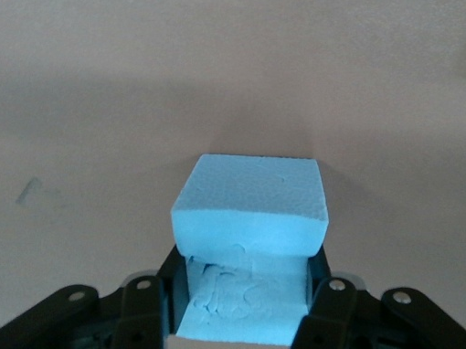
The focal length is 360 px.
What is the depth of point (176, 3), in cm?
17.0
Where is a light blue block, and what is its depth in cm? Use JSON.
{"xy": [248, 216], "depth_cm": 12.7}
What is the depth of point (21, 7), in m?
0.17
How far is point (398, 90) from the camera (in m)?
0.18
